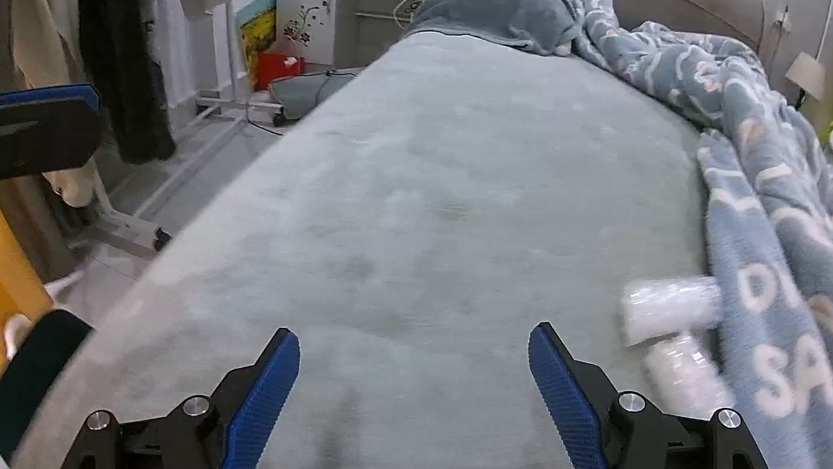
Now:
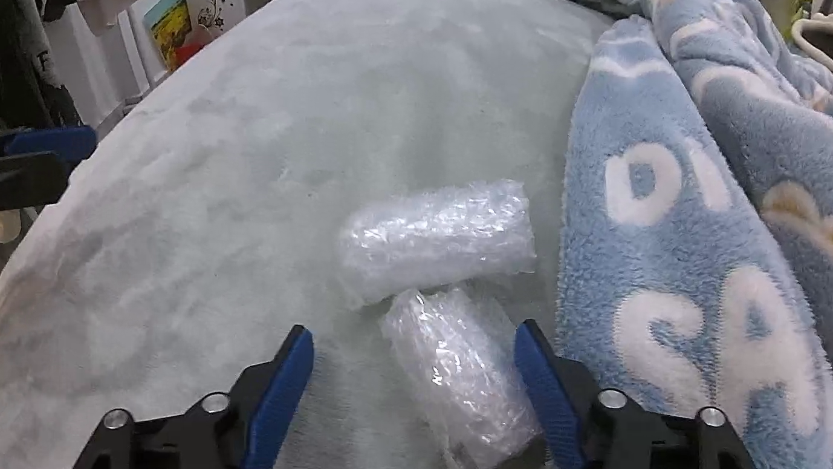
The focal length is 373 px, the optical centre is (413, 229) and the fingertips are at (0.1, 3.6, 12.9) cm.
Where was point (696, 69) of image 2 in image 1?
[775, 206]
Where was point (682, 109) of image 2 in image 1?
[772, 241]
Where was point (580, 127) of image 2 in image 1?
[719, 246]
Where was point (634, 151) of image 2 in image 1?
[751, 268]
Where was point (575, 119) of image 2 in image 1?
[713, 238]
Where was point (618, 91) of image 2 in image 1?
[736, 221]
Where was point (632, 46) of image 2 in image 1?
[735, 180]
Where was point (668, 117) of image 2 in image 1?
[766, 247]
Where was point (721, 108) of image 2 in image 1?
[790, 240]
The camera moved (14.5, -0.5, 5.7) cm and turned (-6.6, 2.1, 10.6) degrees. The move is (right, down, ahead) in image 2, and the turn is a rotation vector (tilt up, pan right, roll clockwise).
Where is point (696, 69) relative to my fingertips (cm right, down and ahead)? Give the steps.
In image 1: (775, 206)
Lens distortion: too large to triangulate
Estimated depth ~ 18.4 cm
Right of the camera ~ 19.6 cm
Down from the camera ~ -11.1 cm
Offset = (right, down, depth) - fingertips = (19.6, -11.1, 18.4) - (0.1, 3.6, 12.9) = (19.5, -14.7, 5.5) cm
Would closing now pinch that exact spot? no
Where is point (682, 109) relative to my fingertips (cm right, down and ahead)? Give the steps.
In image 1: (772, 241)
Lens distortion: too large to triangulate
Estimated depth ~ 14.8 cm
Right of the camera ~ 13.9 cm
Down from the camera ~ -6.2 cm
Offset = (right, down, depth) - fingertips = (13.9, -6.2, 14.8) - (0.1, 3.6, 12.9) = (13.8, -9.8, 1.9) cm
Would closing now pinch that exact spot? no
